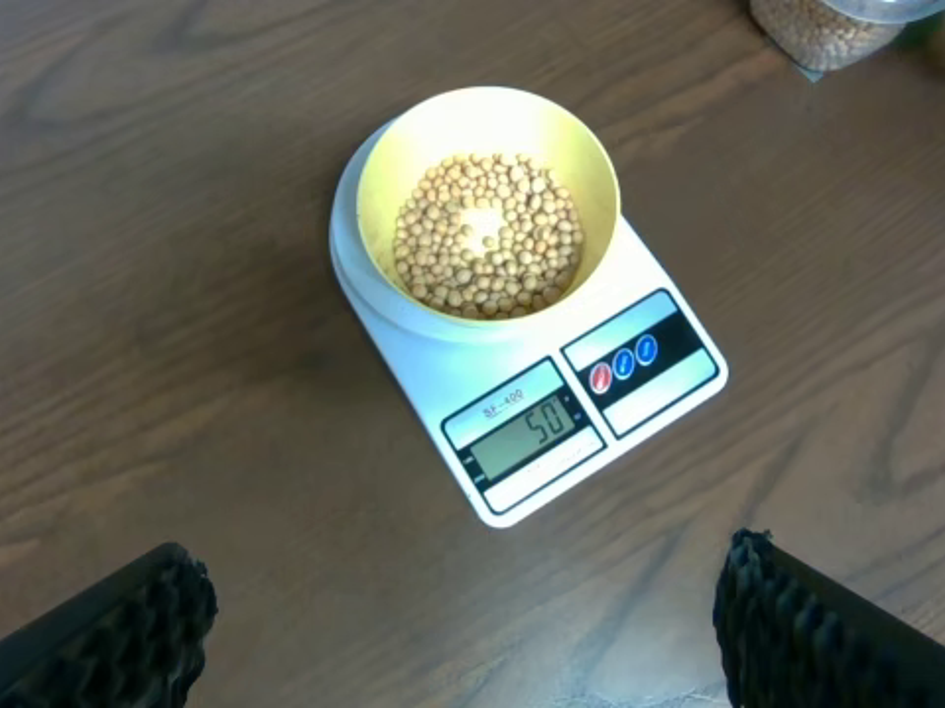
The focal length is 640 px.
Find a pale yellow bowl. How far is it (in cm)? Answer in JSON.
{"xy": [485, 118], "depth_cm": 31.4}
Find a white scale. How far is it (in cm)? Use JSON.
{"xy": [536, 402], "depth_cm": 32.6}
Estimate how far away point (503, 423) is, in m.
0.32
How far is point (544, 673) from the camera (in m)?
0.31
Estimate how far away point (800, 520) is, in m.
0.33
